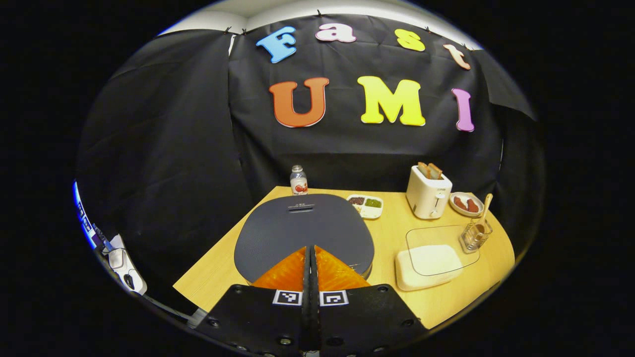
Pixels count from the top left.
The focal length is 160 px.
distance between the spot at pixel <327, 158> and the rice cooker at <303, 233>: 25.4 inches.
the rice cooker at <303, 233> vs the spot at pixel <299, 255> nearer camera: The spot at pixel <299, 255>.
depth reading for the spot at pixel <331, 226>: 8.5 inches.
the spot at pixel <238, 253> distance from viewpoint: 6.5 inches.
closer: the spot at pixel <372, 253> or the spot at pixel <411, 147>: The spot at pixel <372, 253>.
